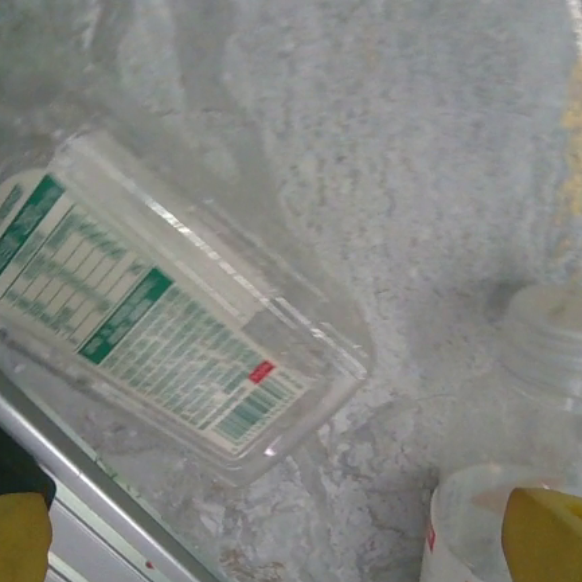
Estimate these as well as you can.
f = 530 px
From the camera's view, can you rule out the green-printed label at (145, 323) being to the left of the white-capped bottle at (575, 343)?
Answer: No.
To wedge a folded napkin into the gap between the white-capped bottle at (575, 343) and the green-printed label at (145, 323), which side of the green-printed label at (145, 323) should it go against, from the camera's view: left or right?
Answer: Right.
